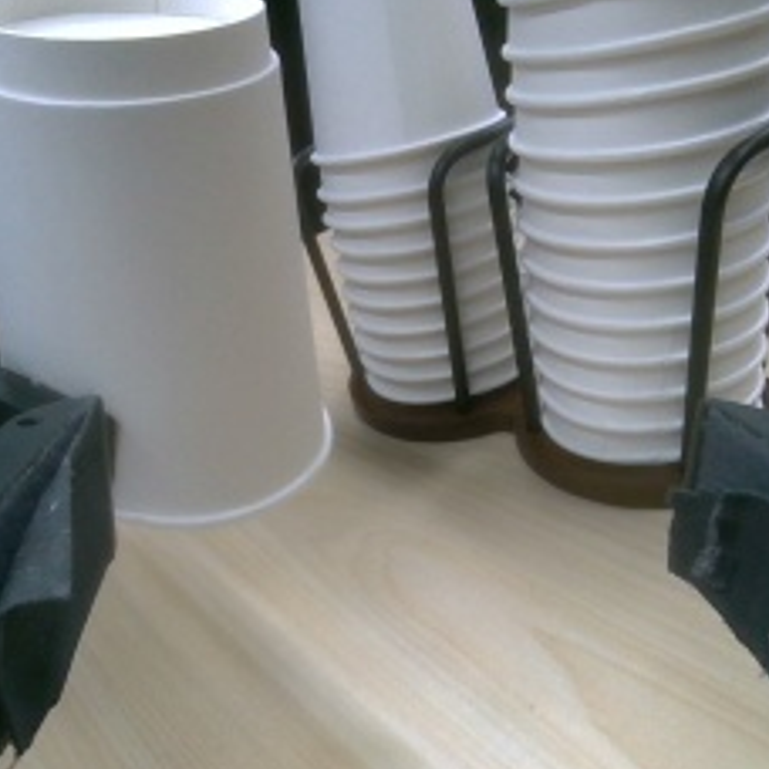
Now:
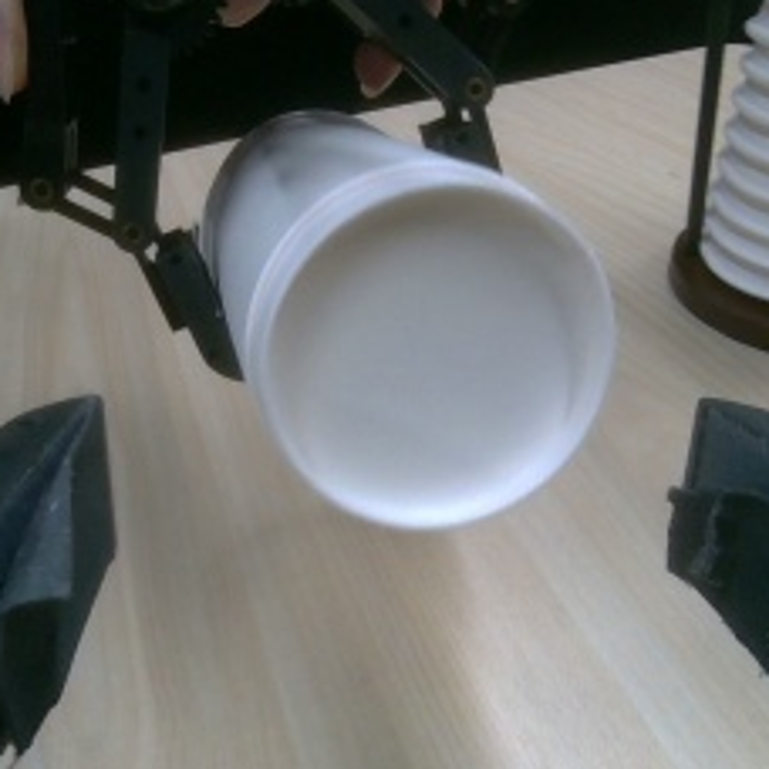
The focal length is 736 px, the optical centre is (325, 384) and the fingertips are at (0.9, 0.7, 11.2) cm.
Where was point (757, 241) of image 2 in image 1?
[393, 363]
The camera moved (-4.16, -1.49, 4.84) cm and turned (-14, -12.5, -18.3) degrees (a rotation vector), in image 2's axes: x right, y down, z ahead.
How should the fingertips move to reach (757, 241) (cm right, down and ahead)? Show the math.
Match in image 1: (393, 363)
Lens distortion: small
With the camera's turn undone = (393, 363) rotated by (14, 12.5, 18.3) degrees = (598, 227)
Shift in x = 598 − 757 = -159 px
Pixels from centre = 598 − 325 = 273 px
Depth = (focal length × move right − pixels from centre × move ahead) ÷ shift = (736 × (-4.16) − 273 × 4.84) ÷ (-159) = (-3061.76 − 1321.32) ÷ (-159) = -4383.08 ÷ (-159) = 27.6 cm
Right of the camera ≈ 16.4 cm
Down from the camera ≈ -5.4 cm
From the fingertips = (right, down, depth) − fingertips = (16.4, -5.4, 27.6) − (0.9, 0.7, 11.2) = (15.5, -6.1, 16.4) cm
Between the fingers? no
